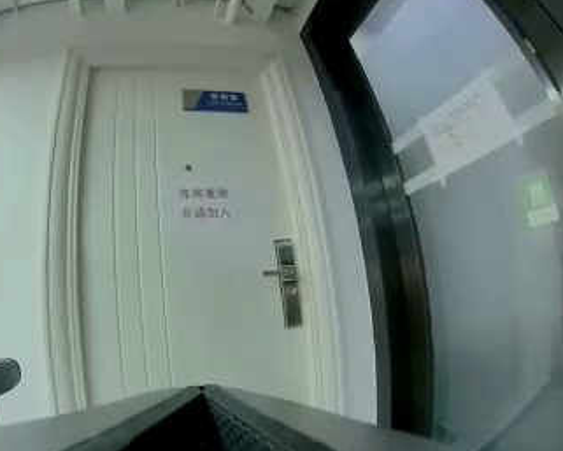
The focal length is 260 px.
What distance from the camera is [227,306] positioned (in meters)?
0.871

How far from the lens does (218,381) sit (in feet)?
2.575

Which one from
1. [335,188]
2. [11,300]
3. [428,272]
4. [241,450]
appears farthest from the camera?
[335,188]

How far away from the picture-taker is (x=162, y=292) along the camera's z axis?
0.788 m

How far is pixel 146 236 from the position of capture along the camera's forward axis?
815 millimetres

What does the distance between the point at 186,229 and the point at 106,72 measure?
80.6 cm

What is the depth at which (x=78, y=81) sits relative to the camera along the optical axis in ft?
2.693

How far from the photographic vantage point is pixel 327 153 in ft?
3.940

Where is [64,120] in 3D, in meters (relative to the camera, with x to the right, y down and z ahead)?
(-0.774, -0.429, 0.747)

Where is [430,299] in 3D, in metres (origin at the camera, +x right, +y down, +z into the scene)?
(0.581, 0.263, 0.986)

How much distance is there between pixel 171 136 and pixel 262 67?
1.968 feet

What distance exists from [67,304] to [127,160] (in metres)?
0.558

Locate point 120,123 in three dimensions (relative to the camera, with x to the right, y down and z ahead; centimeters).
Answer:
(-60.1, -42.0, 88.1)

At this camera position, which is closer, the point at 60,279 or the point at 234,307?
the point at 60,279

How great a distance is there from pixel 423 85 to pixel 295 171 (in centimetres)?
60.0

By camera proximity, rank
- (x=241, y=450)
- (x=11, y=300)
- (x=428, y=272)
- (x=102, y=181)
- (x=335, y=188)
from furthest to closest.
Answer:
(x=335, y=188) → (x=428, y=272) → (x=102, y=181) → (x=11, y=300) → (x=241, y=450)

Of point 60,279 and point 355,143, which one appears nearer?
point 60,279

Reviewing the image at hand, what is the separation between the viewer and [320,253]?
1.028 meters

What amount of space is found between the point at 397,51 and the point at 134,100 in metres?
1.104

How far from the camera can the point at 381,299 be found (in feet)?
3.448

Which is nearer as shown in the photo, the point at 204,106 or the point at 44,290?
the point at 44,290

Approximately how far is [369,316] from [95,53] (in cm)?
162.6

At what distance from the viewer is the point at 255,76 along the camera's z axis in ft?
3.976
